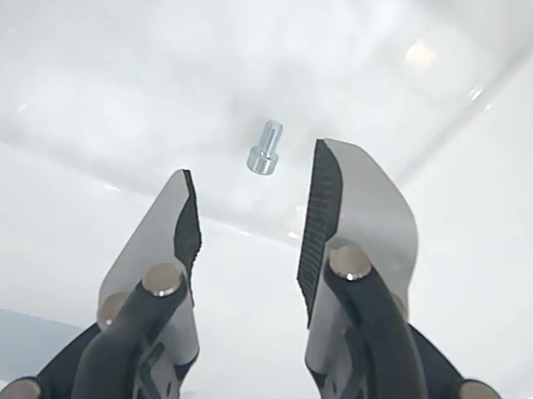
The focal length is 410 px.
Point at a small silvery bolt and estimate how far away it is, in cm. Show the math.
Pixel: (263, 156)
Edges: (257, 173), (276, 121)
Apparent size = sqrt((276 - 257)**2 + (173 - 121)**2) = 55 px
Real size ~ 2.5 cm
Distance = focal length * real size / apparent size = 410 * 2.5 / 55 = 18.6 cm
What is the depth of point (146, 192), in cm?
20.4
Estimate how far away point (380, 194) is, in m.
0.100
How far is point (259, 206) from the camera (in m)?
0.214
